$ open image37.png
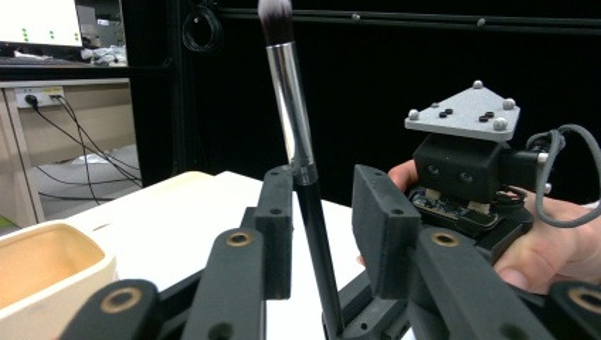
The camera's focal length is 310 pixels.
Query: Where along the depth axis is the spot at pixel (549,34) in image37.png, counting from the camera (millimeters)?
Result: 773 mm
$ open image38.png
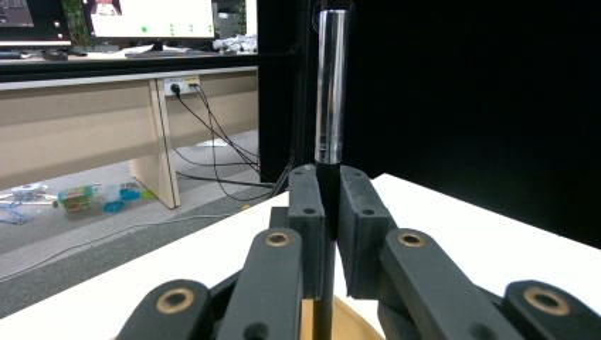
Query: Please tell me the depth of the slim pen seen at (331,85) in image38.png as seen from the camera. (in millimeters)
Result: 93 mm
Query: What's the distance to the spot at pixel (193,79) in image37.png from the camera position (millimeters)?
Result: 1333 mm
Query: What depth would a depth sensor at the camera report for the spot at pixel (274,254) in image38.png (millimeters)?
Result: 65 mm
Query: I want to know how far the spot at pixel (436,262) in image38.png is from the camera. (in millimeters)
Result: 62 mm
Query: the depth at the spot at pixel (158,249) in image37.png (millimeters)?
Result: 390 mm
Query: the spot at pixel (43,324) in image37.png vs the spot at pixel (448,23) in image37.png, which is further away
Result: the spot at pixel (448,23) in image37.png
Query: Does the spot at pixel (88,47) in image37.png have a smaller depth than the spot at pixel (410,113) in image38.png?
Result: no
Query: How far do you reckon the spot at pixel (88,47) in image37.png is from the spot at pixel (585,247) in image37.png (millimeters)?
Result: 2076 mm
